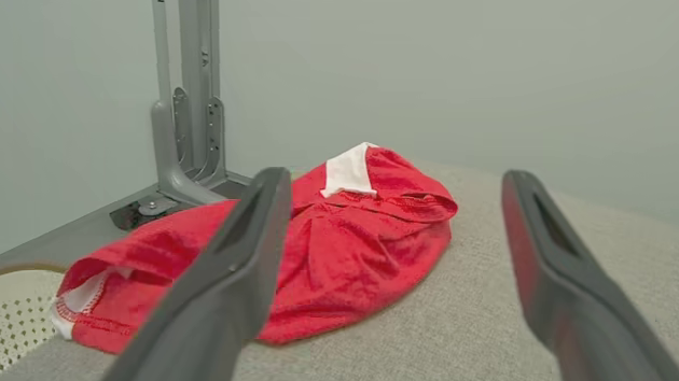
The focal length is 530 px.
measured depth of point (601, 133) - 76.4 centimeters.
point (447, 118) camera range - 88.2 centimeters.
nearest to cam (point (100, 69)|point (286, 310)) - Point (286, 310).
